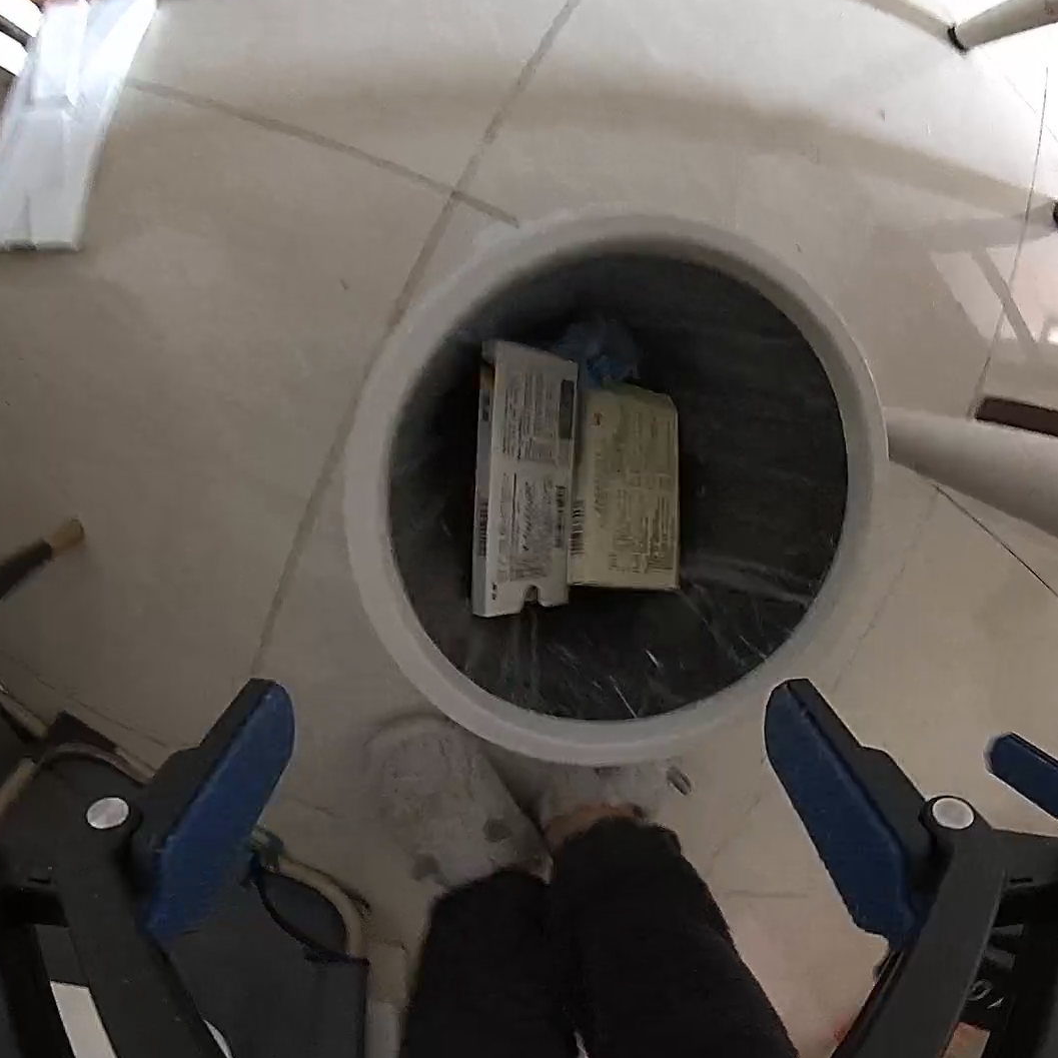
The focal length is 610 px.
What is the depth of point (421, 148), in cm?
43.5
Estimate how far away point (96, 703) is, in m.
0.512
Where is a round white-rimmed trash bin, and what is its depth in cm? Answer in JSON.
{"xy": [361, 480], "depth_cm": 23.7}
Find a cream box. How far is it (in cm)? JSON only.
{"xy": [627, 500], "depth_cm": 38.7}
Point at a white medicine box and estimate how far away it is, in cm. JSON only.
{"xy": [521, 480], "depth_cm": 34.0}
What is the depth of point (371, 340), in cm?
47.1
